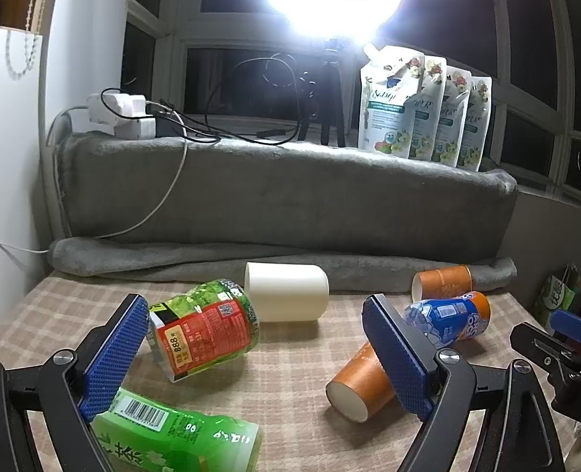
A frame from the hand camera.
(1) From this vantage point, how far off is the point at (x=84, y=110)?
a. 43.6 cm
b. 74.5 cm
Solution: a. 43.6 cm
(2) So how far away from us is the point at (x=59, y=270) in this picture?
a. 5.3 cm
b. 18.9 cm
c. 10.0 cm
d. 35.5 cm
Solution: d. 35.5 cm
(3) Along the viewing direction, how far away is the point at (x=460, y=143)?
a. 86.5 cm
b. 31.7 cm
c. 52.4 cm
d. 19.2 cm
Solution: c. 52.4 cm
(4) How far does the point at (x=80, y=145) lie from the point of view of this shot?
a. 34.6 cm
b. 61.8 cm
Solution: a. 34.6 cm
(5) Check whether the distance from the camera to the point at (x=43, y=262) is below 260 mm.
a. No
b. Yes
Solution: a. No
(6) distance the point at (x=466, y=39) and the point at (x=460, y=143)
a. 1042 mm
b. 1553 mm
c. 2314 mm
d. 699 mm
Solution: a. 1042 mm
